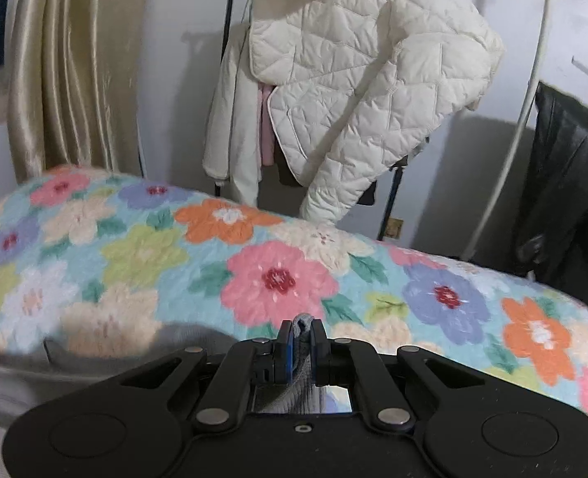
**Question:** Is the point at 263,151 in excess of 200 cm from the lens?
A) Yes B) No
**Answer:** B

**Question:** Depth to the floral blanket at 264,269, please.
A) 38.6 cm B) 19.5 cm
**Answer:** A

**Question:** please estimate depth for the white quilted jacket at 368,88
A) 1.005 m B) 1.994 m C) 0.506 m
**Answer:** C

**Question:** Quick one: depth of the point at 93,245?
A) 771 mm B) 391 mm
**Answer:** B

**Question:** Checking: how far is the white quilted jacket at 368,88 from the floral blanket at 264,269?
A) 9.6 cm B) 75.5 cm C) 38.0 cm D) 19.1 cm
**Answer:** C

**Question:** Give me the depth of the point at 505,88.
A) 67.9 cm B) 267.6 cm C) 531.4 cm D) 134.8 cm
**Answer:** A

